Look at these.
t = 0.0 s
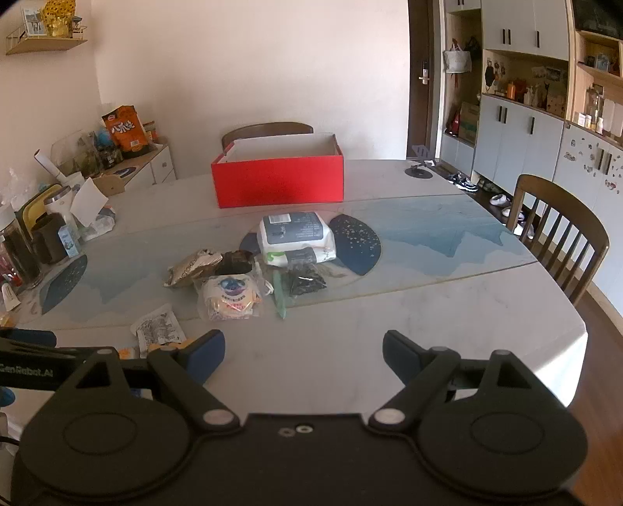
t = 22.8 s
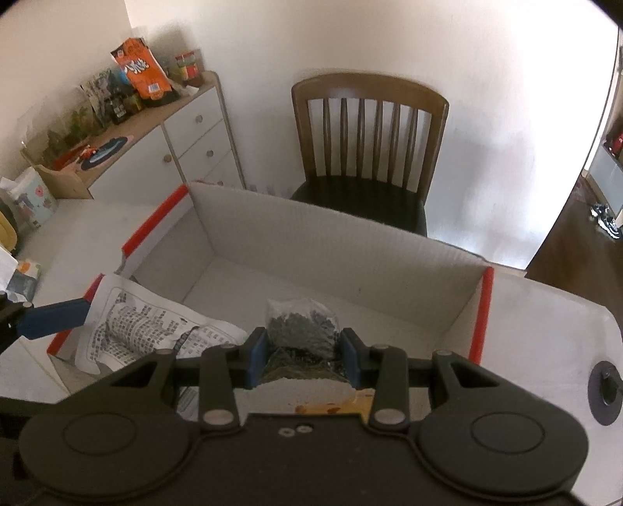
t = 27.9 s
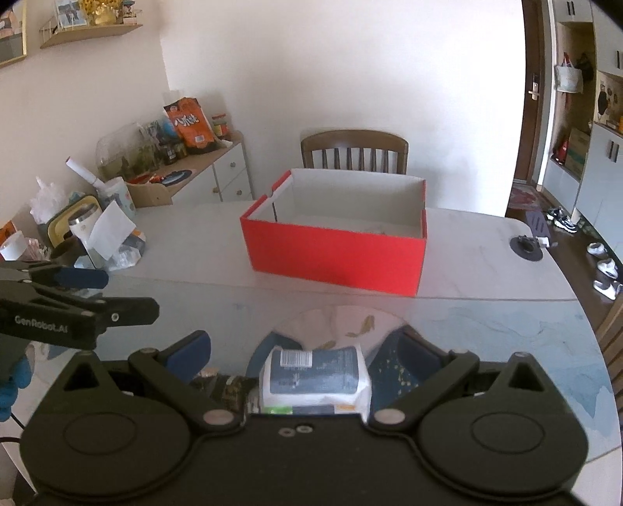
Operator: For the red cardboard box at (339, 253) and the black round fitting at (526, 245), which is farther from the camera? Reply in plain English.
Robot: The black round fitting, I'd say.
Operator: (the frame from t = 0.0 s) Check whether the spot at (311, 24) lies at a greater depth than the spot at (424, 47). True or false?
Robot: false
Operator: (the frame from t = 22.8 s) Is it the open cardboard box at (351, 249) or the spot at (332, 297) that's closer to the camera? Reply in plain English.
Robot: The open cardboard box at (351, 249) sits closer.
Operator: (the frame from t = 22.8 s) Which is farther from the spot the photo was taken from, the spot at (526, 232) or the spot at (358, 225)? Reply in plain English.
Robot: The spot at (526, 232) sits farther back.
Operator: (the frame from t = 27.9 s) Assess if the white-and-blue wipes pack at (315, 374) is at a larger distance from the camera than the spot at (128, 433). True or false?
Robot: true
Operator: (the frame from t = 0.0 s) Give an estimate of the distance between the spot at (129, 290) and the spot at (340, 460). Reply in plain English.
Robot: They're about 48.3 centimetres apart.
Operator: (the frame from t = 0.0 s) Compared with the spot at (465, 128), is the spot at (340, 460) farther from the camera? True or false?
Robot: false
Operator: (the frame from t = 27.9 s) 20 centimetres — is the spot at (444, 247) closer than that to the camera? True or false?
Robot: false
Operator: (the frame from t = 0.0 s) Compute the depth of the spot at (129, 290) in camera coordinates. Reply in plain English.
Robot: The spot at (129, 290) sits about 42.2 centimetres away.
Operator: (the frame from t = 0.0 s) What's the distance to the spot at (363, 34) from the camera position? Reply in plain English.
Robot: Estimated at 107.7 centimetres.
